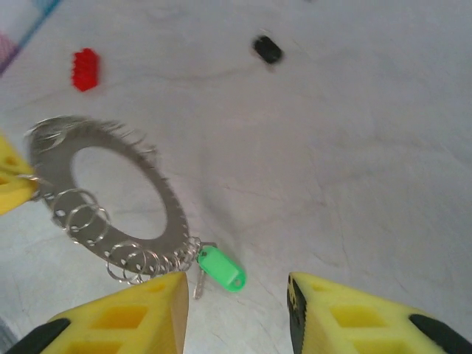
If a function returns true when its first argument is nearer the camera, does `check(the green tag at (221,269), the red brick at (85,68))` return true?
yes
If a curtain were drawn across the photo starting from the right edge, would the red brick at (85,68) be hidden before the centre is?
no
Scanning the image column by column from left to right, which do you reach first, the red brick at (85,68) or the green tag at (221,269)?
the red brick
Moving at the same steady speed straight from the camera, which could the gripper reach first, the green tag at (221,269) or the red brick at (85,68)?
the green tag
If you index the photo as a matrix with rows counted from the top, does the red brick at (85,68) sit in an earlier row than the green tag at (221,269)?
yes
